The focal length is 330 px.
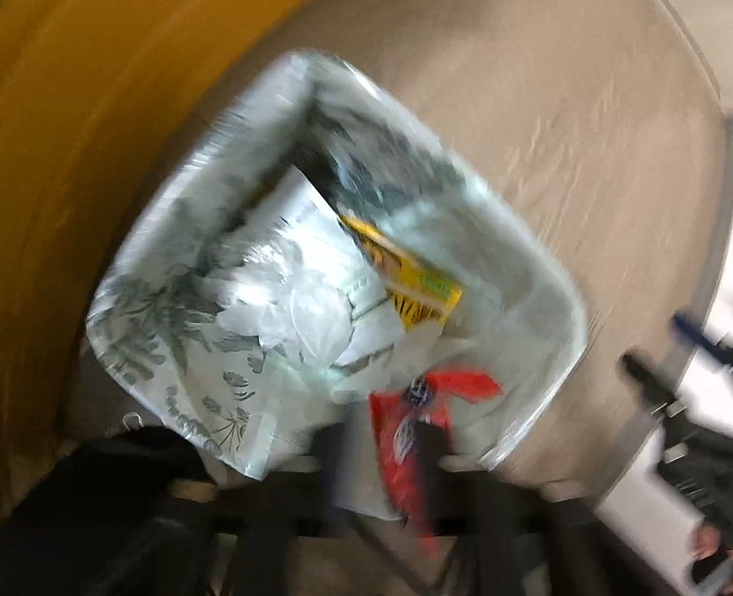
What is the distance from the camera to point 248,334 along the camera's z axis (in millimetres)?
266

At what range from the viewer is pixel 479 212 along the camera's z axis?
0.577 feet

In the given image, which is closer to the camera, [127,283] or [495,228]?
[127,283]

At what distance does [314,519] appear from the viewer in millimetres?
61

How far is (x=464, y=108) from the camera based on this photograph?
1.089 feet

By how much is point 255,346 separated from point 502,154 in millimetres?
340

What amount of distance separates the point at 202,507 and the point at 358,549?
1.803ft

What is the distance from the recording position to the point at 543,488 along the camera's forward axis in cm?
6.4

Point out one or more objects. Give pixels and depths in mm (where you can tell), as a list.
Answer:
- red snack wrapper (420, 414)
- bin (517, 226)
- yellow packet (414, 285): 308 mm

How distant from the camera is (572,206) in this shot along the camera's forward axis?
37.6cm

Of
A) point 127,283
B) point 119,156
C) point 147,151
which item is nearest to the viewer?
point 127,283

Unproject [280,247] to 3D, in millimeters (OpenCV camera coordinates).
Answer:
(-70, -42, 264)

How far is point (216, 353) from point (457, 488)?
0.644 feet

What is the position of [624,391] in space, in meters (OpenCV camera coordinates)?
(0.479, 0.166, 0.464)

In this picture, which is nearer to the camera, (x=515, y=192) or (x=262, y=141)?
(x=262, y=141)

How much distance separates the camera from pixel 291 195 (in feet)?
0.83

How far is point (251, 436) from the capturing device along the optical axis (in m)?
0.18

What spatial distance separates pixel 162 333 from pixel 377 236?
7.41 inches
